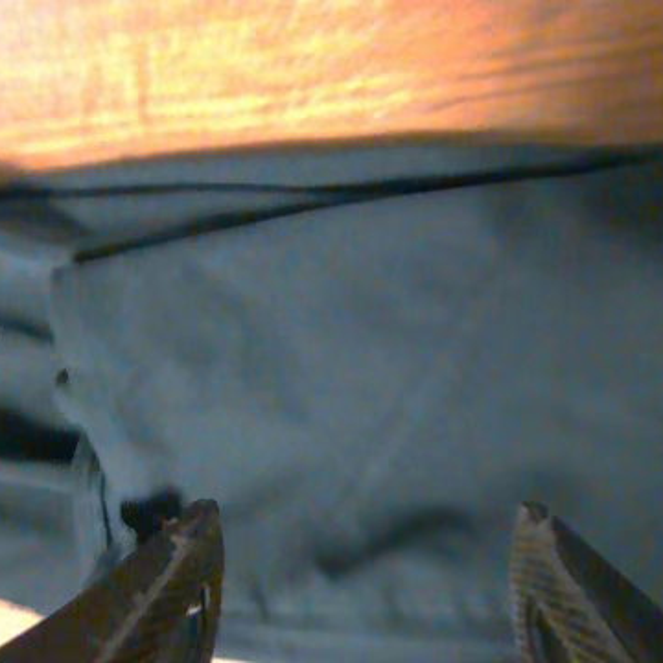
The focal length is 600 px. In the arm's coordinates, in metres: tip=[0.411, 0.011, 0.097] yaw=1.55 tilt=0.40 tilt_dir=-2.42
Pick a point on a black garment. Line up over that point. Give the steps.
Black garment: at (380, 341)
Where the gripper would land: (453, 401)
Offset right in the image ~ -0.023 m
Offset up in the image ~ 0.018 m
Image right, in the arm's axes = (cos(yaw), sin(yaw)) = (cos(1.55), sin(1.55)) = (0.021, 1.000)
Image up, in the arm's axes = (-sin(yaw), cos(yaw)) = (-1.000, 0.021)
Move = offset right * image right + offset up * image up = -0.023 * (0.021, 1.000) + 0.018 * (-1.000, 0.021) = (-0.018, -0.023) m
Target = tip + move = (0.411, 0.011) + (-0.018, -0.023) = (0.393, -0.012) m
Length of the move = sqrt((-0.018)**2 + (-0.023)**2) = 0.029 m
Lined up to begin with (within 0.02 m)? 0.029 >= 0.02, so no
